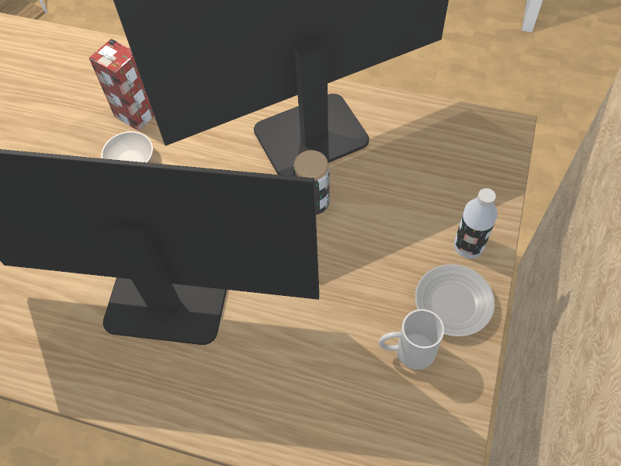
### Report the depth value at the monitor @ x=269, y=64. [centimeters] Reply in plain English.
In this image, the depth of the monitor @ x=269, y=64 is roughly 123 centimeters.

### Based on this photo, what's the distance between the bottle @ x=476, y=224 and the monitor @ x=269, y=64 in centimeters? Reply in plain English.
A string stretched from the bottle @ x=476, y=224 to the monitor @ x=269, y=64 would measure 48 centimeters.

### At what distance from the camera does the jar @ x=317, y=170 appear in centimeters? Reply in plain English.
From the lens, the jar @ x=317, y=170 is about 125 centimeters away.

